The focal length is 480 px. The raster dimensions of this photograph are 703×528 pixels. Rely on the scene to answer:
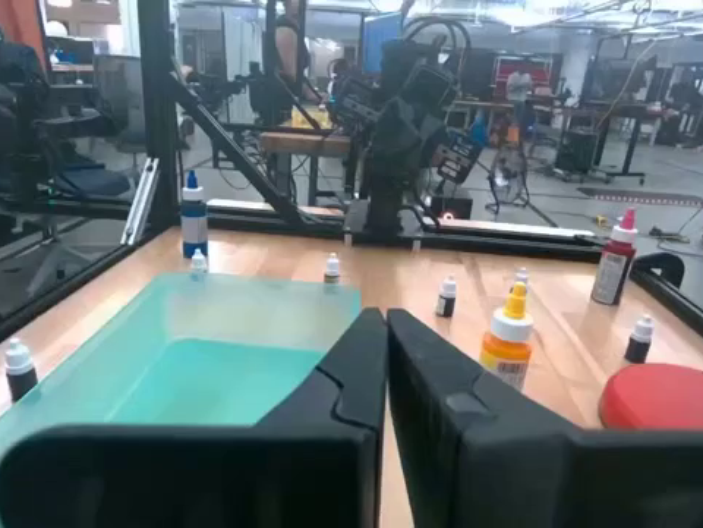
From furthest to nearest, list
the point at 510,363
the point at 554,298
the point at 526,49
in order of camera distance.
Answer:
1. the point at 526,49
2. the point at 554,298
3. the point at 510,363

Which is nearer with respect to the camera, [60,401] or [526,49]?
[60,401]

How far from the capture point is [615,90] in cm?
432.7

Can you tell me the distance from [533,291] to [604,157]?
181.04 inches

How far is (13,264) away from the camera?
2.596 m

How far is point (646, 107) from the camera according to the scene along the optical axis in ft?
14.312

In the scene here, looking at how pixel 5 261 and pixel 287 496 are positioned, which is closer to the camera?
pixel 287 496

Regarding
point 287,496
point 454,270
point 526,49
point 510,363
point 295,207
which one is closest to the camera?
point 287,496

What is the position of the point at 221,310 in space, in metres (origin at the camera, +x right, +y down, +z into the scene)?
(-0.126, 0.045, 0.459)

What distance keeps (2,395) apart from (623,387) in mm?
492

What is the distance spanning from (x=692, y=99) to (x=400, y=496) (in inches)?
206.43

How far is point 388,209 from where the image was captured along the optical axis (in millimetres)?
749

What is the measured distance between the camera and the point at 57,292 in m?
0.517

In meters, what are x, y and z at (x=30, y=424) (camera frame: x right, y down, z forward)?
(-0.181, 0.090, 0.260)

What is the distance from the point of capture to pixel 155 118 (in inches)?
27.88

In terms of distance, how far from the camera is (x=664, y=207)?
4753 millimetres

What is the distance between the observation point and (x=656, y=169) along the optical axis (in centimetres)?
459.6

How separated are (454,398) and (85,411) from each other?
32.7 centimetres

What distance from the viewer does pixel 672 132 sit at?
4.408 m

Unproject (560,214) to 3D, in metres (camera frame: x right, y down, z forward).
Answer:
(1.953, -0.461, 4.513)

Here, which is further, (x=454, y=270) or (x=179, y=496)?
(x=454, y=270)

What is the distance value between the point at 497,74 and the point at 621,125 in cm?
127.2

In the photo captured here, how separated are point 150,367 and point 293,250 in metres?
0.339
